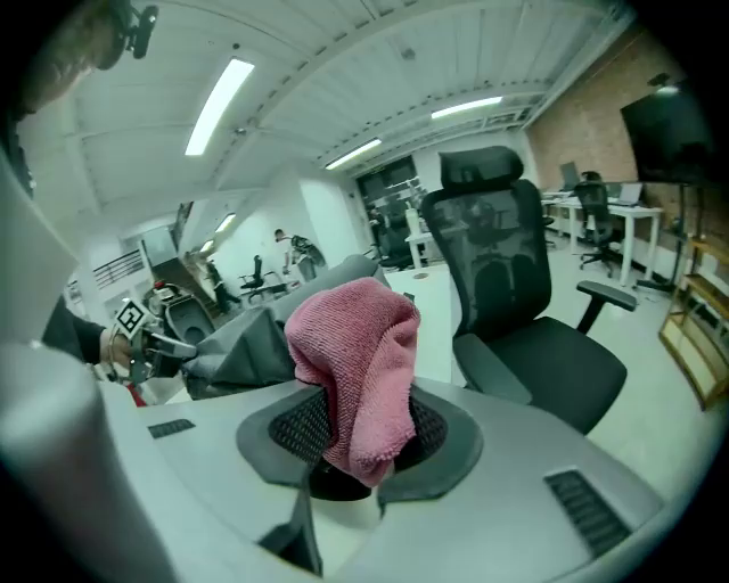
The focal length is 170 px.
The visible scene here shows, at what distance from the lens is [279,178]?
125.15 inches

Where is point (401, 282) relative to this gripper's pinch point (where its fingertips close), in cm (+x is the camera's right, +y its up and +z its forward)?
(14.3, 7.0, 46.5)

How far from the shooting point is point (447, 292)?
1.366ft

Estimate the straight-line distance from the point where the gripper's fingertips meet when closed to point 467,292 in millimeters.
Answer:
584

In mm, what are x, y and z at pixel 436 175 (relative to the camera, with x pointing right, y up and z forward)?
(2039, 3022, 3945)

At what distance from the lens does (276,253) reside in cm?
409.0

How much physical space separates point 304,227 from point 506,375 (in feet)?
12.39

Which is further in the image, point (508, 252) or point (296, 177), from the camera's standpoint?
point (296, 177)

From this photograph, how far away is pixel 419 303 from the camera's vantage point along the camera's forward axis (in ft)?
1.34

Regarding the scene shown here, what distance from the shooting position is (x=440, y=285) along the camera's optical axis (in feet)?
1.53

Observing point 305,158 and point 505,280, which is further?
point 305,158

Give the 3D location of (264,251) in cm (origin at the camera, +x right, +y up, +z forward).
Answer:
(-258.7, 99.8, 424.7)

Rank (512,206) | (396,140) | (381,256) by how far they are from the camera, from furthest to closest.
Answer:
(396,140) > (381,256) > (512,206)

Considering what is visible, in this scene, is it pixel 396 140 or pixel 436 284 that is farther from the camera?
pixel 396 140

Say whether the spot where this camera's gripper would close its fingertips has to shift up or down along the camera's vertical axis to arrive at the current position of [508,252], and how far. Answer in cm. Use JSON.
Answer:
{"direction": "up", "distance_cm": 18.2}

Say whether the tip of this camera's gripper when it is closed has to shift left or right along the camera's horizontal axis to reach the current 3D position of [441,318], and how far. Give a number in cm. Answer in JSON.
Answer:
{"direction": "right", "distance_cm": 16.8}

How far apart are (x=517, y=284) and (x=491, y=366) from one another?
0.41 metres

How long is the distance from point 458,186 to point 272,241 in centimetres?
439.9

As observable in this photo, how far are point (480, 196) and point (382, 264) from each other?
195.6 centimetres

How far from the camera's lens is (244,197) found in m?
3.66

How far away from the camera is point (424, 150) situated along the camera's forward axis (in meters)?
3.79

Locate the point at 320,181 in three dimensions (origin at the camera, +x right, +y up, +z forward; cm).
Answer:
(-94.5, 250.1, 362.1)

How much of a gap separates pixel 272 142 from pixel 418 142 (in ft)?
11.22

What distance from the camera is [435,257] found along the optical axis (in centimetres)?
262.5

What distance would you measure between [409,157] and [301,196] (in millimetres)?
3267

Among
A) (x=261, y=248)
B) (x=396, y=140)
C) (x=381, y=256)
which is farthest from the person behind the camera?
(x=261, y=248)

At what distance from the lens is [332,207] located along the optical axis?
3905 mm
